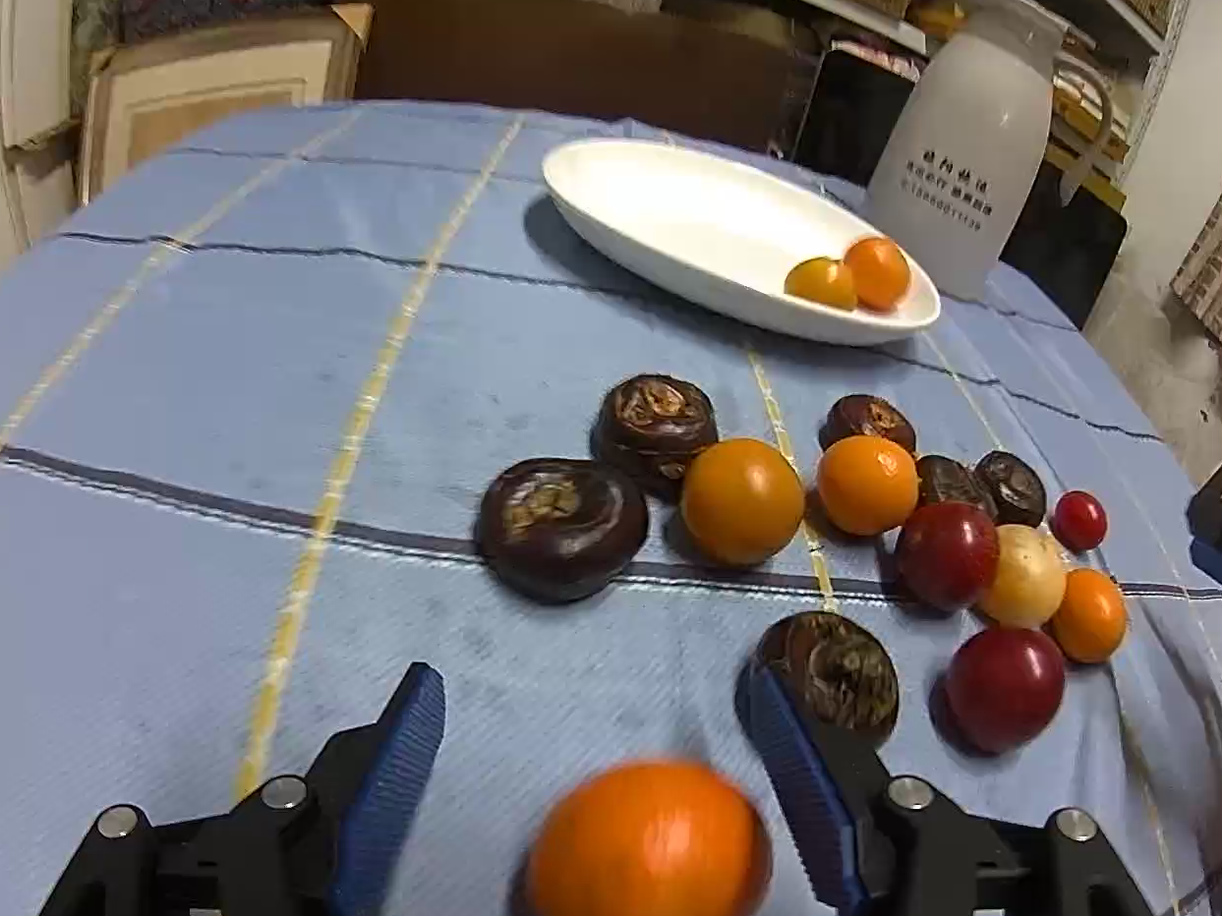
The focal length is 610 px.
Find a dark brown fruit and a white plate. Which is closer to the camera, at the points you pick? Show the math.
Dark brown fruit: at (559, 527), depth ≈ 15.6 cm
White plate: at (713, 229), depth ≈ 36.3 cm
Depths: 15.6 < 36.3
Closer: dark brown fruit
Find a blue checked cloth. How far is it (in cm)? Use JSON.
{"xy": [249, 287], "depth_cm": 23.2}
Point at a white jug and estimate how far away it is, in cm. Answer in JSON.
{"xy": [959, 167], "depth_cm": 36.2}
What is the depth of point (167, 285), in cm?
22.3
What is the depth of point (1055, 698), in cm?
13.6
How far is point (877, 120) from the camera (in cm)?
92.0
